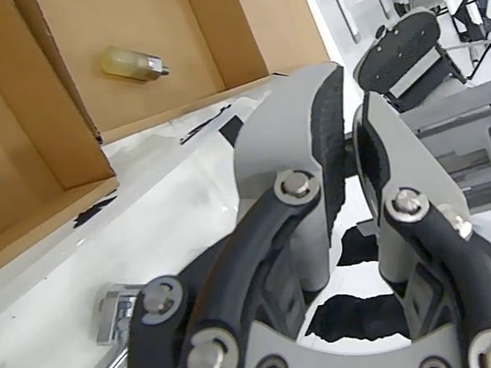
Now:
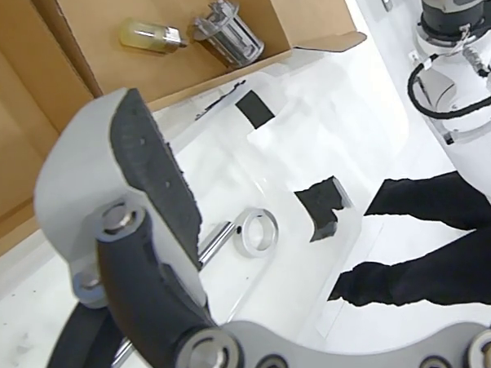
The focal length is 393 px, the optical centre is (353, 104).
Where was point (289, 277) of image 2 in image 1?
hidden
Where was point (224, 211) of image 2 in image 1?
[204, 237]
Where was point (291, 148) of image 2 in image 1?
hidden
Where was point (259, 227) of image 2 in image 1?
hidden
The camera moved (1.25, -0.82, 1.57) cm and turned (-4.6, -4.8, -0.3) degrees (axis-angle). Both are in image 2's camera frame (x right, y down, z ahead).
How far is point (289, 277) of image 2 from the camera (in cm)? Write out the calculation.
Match in image 1: hidden, so can't triangulate
Depth ~ 44.2 cm
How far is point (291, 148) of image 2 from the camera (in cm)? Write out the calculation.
Match in image 1: hidden, so can't triangulate
Depth ~ 49.6 cm
